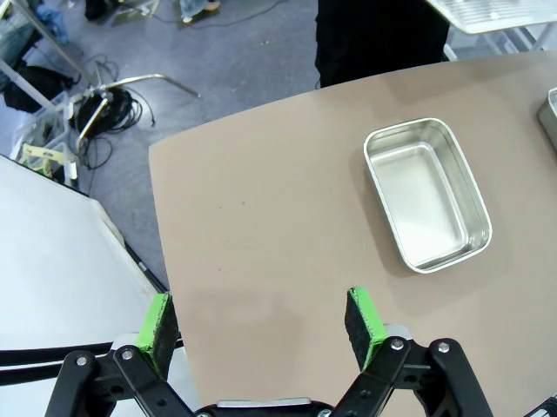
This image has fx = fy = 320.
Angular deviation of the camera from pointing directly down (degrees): 16
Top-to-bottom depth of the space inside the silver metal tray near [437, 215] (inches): 1.8
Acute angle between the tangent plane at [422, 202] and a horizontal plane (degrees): 1
